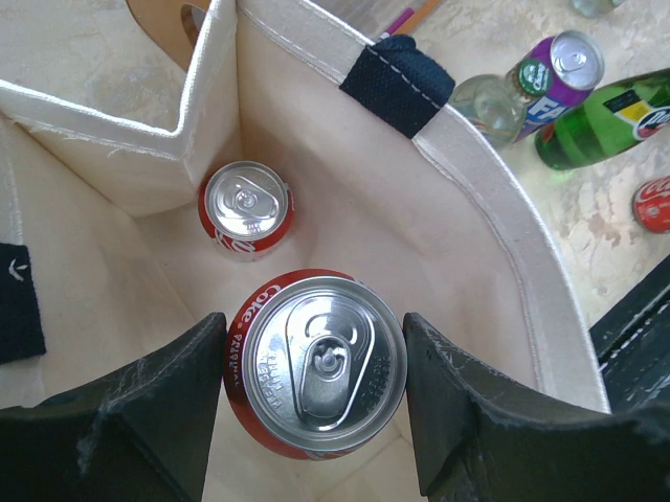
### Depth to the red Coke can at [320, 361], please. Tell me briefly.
About 12.8 cm.

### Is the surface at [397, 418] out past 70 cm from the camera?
no

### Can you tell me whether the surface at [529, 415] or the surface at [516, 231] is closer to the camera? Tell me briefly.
Closer: the surface at [529, 415]

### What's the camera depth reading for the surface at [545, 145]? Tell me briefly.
That's 44.5 cm.

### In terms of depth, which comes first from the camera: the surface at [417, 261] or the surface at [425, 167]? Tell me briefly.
Closer: the surface at [425, 167]

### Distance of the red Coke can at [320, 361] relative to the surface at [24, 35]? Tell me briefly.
Straight line: 42.3 cm.

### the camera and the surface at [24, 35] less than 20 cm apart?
no

